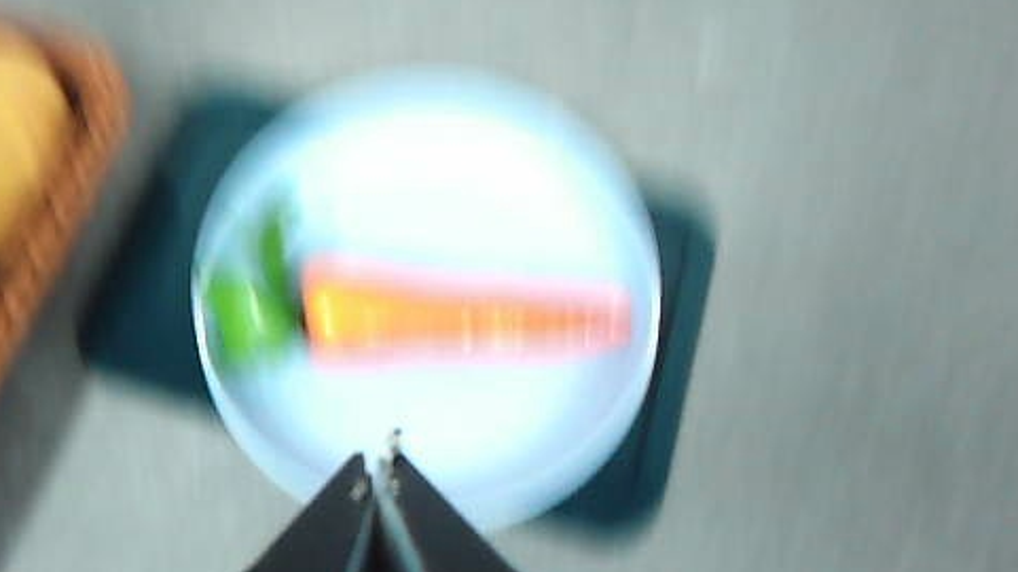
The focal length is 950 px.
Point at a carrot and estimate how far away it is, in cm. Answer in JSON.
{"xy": [371, 308], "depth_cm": 39.2}
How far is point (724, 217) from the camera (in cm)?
44.8
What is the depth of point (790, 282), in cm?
43.2
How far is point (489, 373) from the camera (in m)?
0.416
